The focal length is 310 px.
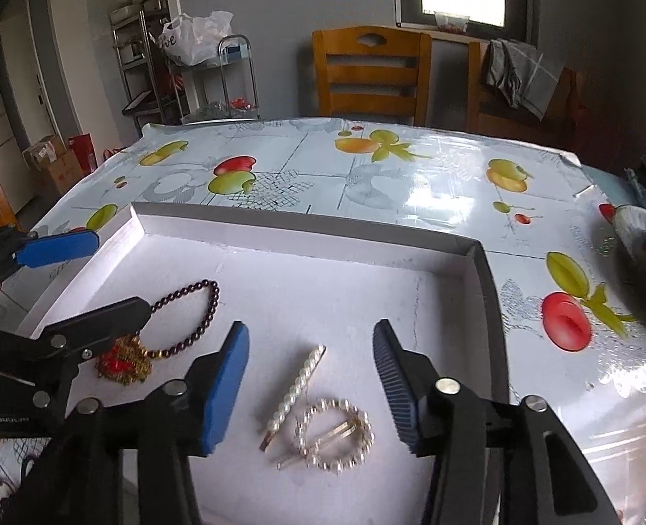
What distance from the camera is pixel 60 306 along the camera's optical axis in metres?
0.176

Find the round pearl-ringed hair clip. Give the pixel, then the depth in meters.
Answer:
[337,431], 0.140 meters

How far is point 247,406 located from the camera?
0.500ft

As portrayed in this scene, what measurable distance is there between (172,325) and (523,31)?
140.7cm

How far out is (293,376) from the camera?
0.165 m

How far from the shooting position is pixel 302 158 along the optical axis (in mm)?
362

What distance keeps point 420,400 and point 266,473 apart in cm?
9.9

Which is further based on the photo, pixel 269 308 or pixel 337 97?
pixel 337 97

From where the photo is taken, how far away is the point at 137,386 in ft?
0.513

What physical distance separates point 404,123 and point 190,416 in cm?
119.1

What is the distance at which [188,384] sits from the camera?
0.073 metres

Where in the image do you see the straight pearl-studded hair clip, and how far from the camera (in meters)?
(295,396), 0.151 meters

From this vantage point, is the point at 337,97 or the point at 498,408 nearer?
the point at 498,408

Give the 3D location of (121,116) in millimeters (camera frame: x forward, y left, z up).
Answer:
(1892, 1617, 1180)

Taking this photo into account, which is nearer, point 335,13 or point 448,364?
point 448,364

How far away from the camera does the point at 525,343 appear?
169mm

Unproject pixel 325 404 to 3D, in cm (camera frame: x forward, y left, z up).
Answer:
(14.9, -0.2, -7.4)

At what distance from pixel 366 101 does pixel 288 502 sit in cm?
114.5

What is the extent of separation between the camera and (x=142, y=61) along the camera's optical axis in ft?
5.395
